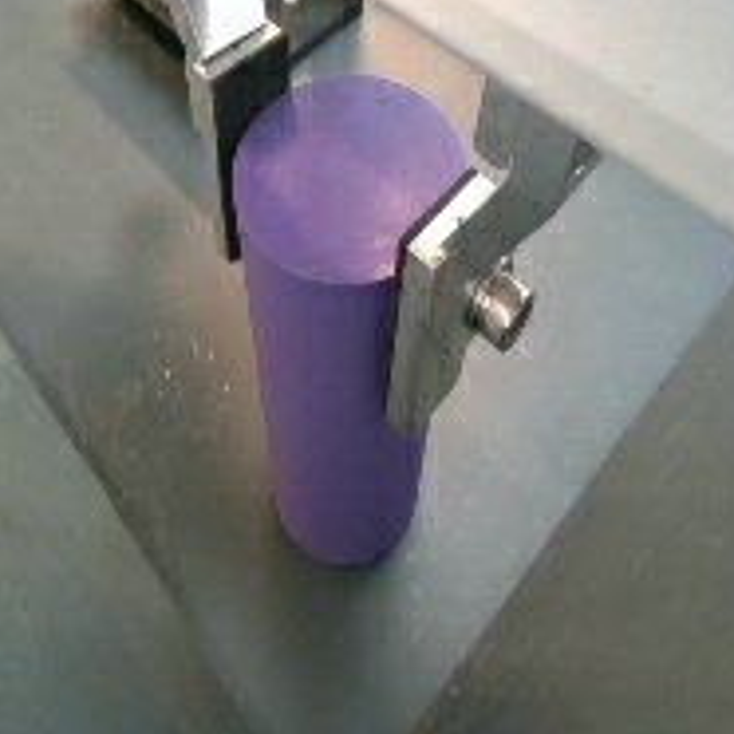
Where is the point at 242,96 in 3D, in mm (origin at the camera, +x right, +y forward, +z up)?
(-27, 135, 44)

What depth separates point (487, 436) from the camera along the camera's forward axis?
222 mm

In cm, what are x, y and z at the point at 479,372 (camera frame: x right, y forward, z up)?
(4.1, 23.5, -0.2)

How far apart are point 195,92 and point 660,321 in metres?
0.191

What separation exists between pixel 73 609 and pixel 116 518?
0.036m

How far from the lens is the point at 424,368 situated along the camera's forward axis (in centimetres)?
12.2

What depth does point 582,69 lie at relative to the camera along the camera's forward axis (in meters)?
0.075

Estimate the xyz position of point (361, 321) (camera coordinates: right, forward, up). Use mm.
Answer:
(-1, 123, 7)

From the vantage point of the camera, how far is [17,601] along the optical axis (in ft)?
0.472

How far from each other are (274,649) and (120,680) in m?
0.051

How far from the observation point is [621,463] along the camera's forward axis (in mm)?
203

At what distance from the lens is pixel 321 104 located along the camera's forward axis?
14.0 centimetres

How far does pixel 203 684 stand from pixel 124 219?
0.550 ft

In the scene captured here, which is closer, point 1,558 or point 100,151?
point 1,558

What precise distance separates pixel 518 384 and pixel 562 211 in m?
0.074

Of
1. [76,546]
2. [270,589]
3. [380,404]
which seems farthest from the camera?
[270,589]

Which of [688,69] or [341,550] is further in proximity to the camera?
[341,550]

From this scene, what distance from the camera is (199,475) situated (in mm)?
210

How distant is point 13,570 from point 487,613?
0.138m

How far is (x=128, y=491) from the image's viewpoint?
0.206m

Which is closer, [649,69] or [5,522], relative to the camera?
[649,69]

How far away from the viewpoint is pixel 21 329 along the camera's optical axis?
23.7 centimetres

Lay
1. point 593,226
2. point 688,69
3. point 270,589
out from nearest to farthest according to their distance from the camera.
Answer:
point 688,69
point 270,589
point 593,226
